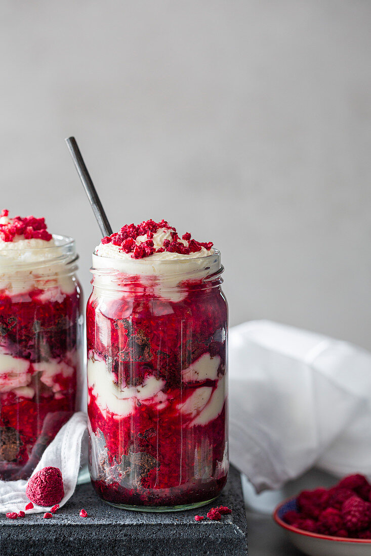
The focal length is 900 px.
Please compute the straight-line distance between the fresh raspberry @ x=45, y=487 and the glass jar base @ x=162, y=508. Roughly 72 millimetres
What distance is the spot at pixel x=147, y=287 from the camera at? Roughly 531 millimetres
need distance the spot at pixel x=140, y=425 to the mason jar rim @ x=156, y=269 Roughly 94 millimetres
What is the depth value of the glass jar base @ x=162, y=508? Roughly 548 millimetres
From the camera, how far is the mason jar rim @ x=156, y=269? Roughly 527 millimetres
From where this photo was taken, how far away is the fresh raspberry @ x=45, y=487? Roughly 551 millimetres
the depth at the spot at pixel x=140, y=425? Roughly 538 millimetres
